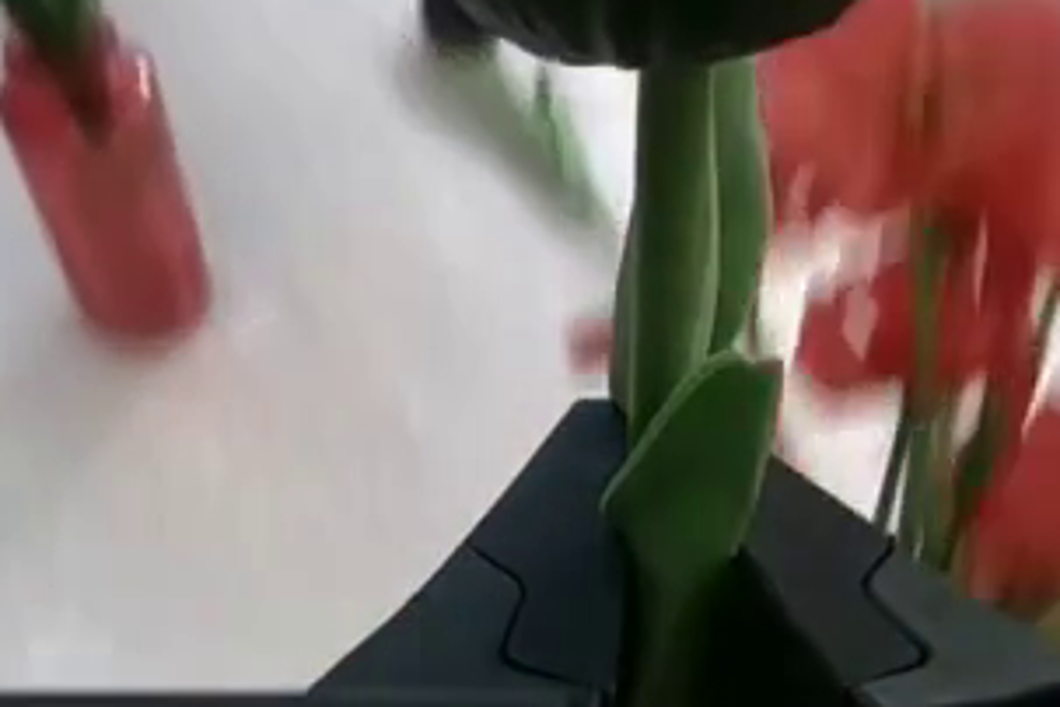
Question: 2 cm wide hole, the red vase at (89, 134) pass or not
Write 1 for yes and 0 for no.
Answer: 0

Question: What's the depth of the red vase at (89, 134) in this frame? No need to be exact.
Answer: about 36 cm

